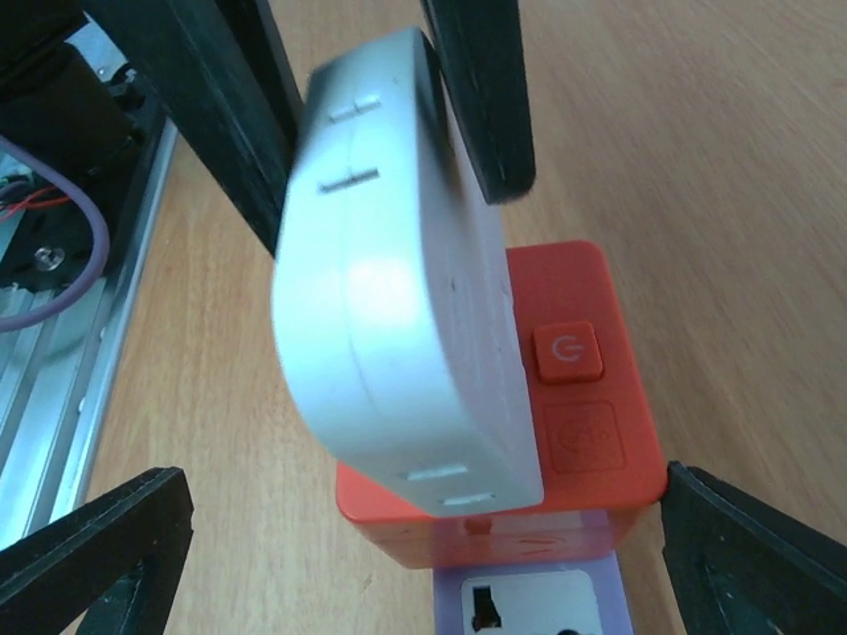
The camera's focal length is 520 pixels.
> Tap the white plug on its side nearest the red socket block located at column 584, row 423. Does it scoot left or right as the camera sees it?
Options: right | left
left
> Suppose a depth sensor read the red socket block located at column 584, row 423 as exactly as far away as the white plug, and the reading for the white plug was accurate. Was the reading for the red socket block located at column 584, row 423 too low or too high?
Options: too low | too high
too low
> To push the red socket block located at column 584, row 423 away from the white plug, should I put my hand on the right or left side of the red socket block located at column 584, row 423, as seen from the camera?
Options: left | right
left
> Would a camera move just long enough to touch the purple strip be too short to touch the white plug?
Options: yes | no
no
